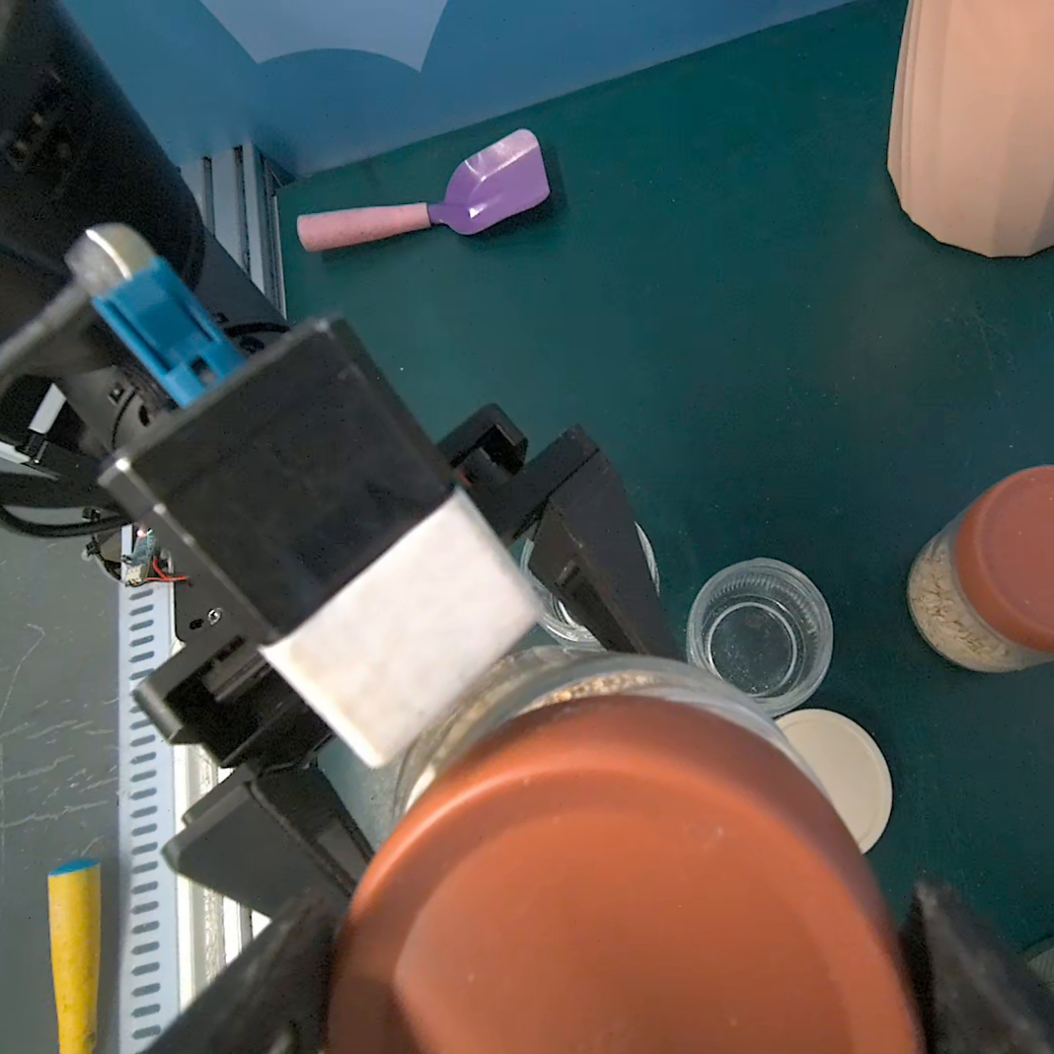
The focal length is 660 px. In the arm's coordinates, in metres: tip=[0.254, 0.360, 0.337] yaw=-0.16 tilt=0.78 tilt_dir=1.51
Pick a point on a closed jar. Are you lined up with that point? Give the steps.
Closed jar: pixel (1044, 568)
Going straight down, the gripper lands at: (602, 931)
Offset right in the picture ≈ 0.183 m
Offset up in the picture ≈ 0.107 m
Picture right, in the arm's axes = (cos(yaw), sin(yaw)) = (cos(-0.16), sin(-0.16)) = (0.987, -0.159)
Picture up, in the arm's axes = (-sin(yaw), cos(yaw)) = (0.159, 0.987)
Move = offset right · picture right + offset up · picture up = 0.183 · (0.987, -0.159) + 0.107 · (0.159, 0.987) = (0.198, 0.077) m
Target = tip + move = (0.254, 0.360) + (0.198, 0.077) = (0.452, 0.437) m
Distance to move = √(0.198² + 0.077²) = 0.212 m
Lined up (within 0.02 m)? 0.212 ≥ 0.02, so no
